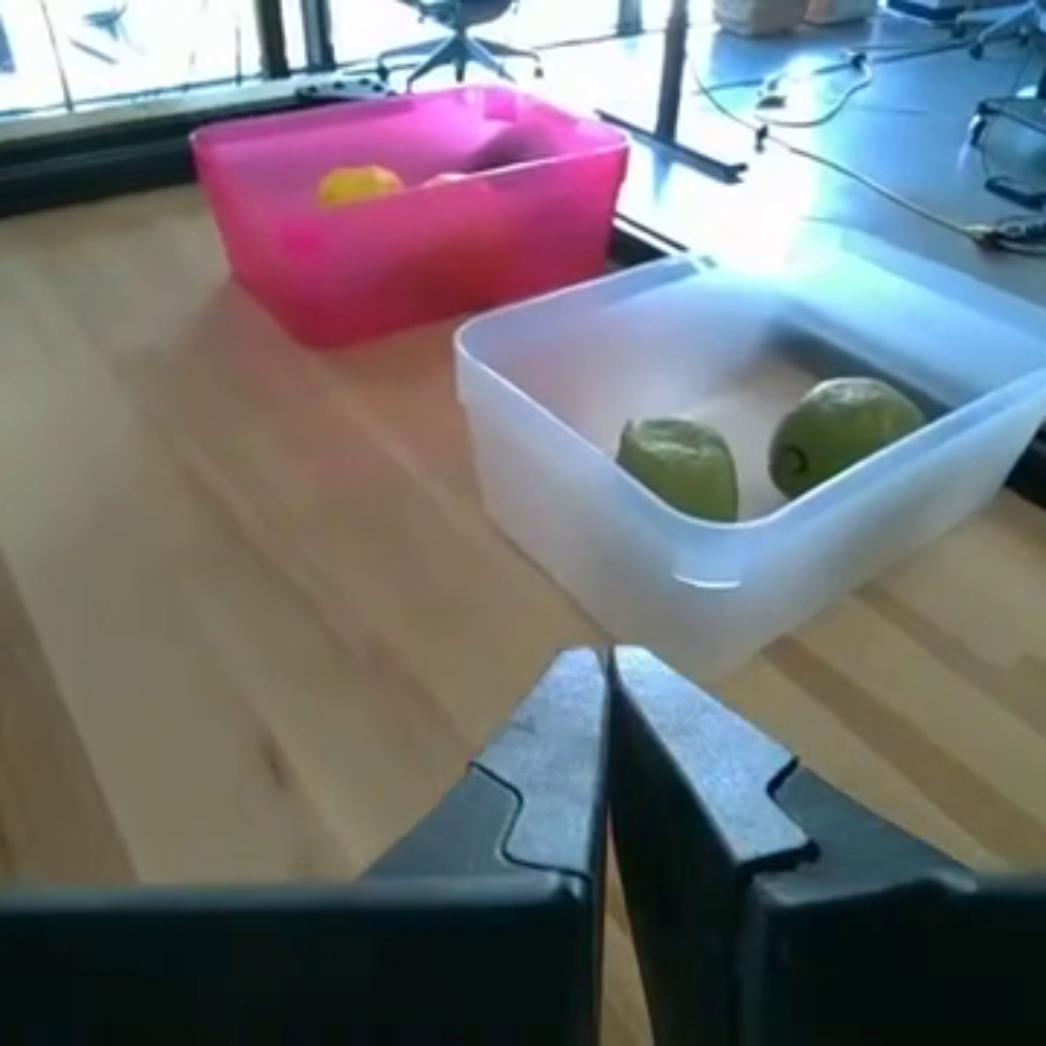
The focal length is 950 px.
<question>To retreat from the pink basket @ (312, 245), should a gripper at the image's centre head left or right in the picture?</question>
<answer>right</answer>
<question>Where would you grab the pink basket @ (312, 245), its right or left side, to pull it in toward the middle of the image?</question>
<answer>right</answer>
